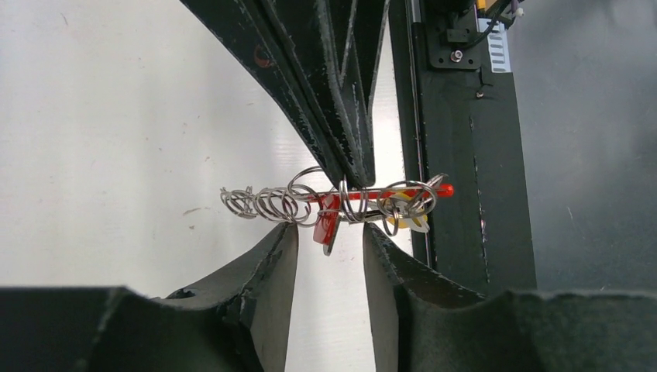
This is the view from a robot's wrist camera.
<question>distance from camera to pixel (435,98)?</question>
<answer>15.9 inches.</answer>
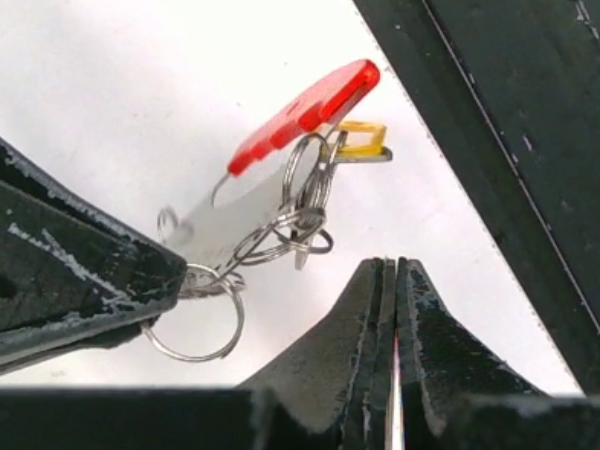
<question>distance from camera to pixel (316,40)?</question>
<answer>12.0 inches.</answer>
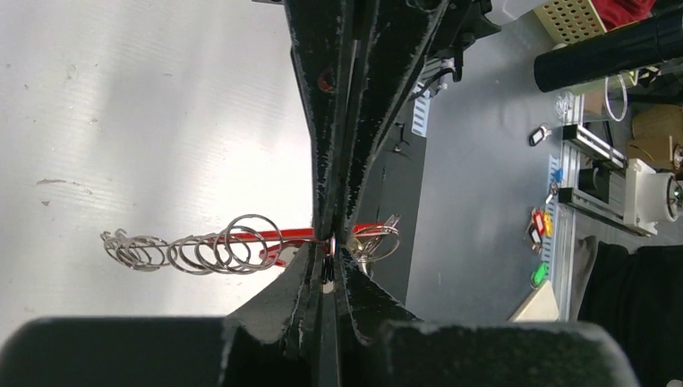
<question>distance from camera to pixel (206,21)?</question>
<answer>14.1 inches.</answer>
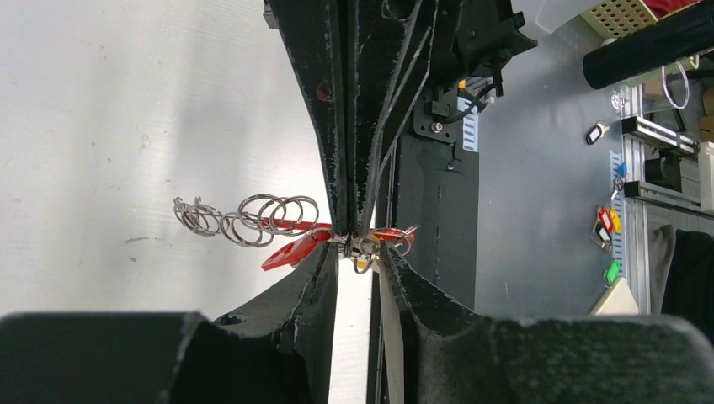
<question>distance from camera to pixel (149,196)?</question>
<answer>12.5 inches.</answer>
